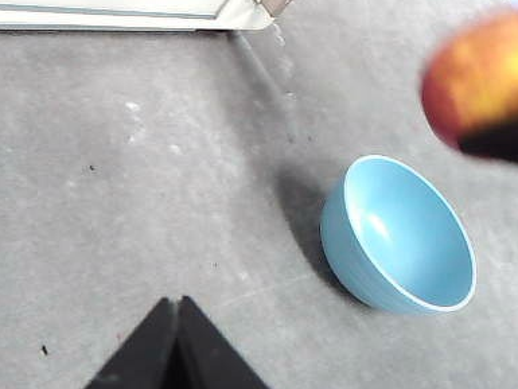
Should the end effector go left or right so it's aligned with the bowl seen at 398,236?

Right

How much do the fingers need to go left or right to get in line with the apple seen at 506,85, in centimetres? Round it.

Right by 11 centimetres

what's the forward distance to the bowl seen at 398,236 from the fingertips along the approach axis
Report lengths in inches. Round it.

About 13 inches

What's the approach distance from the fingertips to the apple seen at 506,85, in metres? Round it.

About 0.10 metres

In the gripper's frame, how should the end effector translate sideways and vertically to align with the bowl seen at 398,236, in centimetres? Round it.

Right by 18 centimetres / down by 15 centimetres

